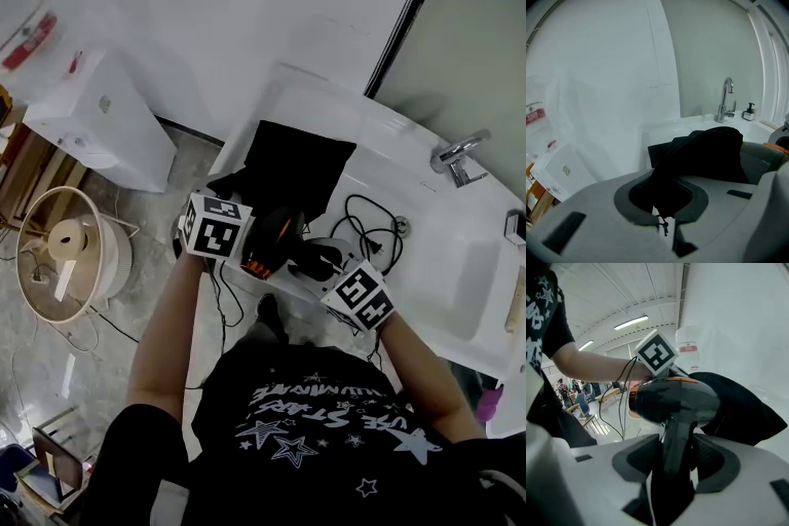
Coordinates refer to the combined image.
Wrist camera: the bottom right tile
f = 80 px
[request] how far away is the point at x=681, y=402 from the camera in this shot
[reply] 9.1 cm
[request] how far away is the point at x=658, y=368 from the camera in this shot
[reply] 15.9 cm
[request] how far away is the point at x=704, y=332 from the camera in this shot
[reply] 67.5 cm
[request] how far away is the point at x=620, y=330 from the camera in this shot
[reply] 299.7 cm
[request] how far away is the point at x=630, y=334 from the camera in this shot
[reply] 346.5 cm
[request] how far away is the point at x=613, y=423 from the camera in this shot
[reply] 178.3 cm
